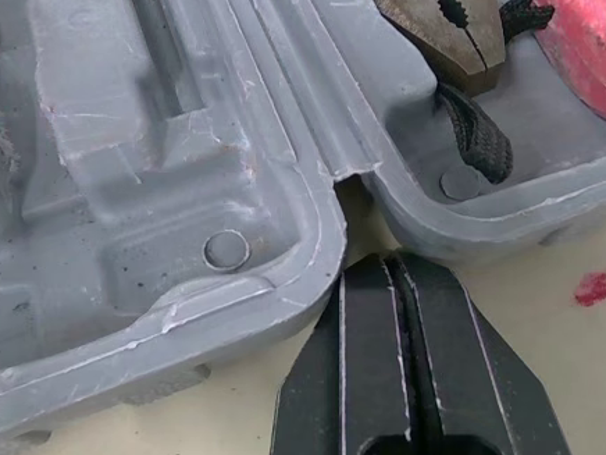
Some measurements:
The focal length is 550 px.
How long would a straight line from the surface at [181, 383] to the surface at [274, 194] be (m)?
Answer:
0.035
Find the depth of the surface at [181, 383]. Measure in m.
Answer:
0.084
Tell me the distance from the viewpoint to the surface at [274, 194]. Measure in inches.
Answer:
3.8
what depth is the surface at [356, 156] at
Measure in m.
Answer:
0.092
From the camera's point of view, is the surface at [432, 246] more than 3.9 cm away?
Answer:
yes
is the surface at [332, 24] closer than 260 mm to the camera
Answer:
yes
